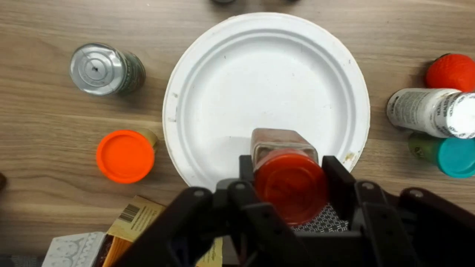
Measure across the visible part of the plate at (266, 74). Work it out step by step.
True span: about 21.2 cm
Edges: (162, 112), (364, 82)
Span in the image = sqrt((364 - 162)^2 + (112 - 82)^2) = 204 px
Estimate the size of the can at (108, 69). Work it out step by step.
True span: about 7.0 cm
Edges: (69, 69), (144, 69)
Span in the image = 144 - 69 = 75 px
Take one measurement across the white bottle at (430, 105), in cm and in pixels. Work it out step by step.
True span: about 4.4 cm
Edges: (430, 134), (431, 88)
Span in the image = sqrt((431 - 430)^2 + (134 - 88)^2) = 46 px
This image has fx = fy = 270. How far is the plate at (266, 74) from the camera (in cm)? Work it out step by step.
Depth = focal length * true span / span in the image = 270 * 21.2 / 204 = 28.1 cm
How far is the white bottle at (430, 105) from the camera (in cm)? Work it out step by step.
Depth = focal length * true span / span in the image = 270 * 4.4 / 46 = 25.8 cm
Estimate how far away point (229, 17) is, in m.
0.267
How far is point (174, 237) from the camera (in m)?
0.092
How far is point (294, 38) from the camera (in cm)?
27.8
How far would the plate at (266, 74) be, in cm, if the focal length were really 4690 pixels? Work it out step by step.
Depth = focal length * true span / span in the image = 4690 * 21.2 / 204 = 487.4 cm
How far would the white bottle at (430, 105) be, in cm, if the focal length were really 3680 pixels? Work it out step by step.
Depth = focal length * true span / span in the image = 3680 * 4.4 / 46 = 352.0 cm
